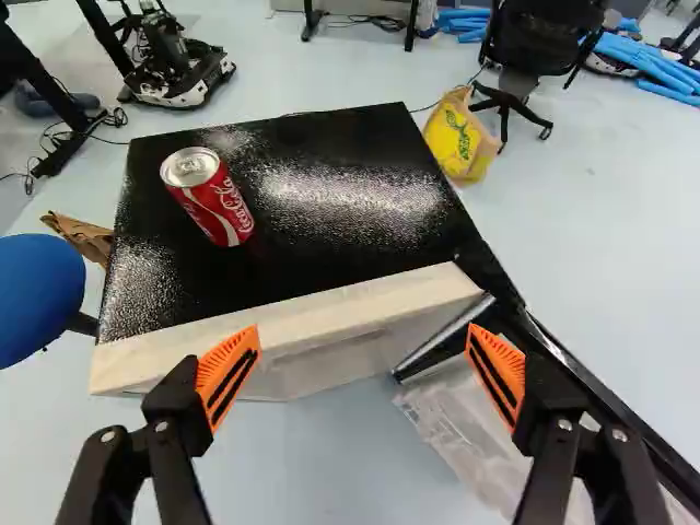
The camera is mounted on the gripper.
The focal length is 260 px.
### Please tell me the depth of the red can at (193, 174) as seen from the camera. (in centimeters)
about 25.1 centimeters

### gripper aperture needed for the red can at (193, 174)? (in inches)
about 2.3 inches

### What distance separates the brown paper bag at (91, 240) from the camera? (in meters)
about 0.911 meters

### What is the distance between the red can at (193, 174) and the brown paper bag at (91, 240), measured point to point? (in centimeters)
about 103.6 centimeters

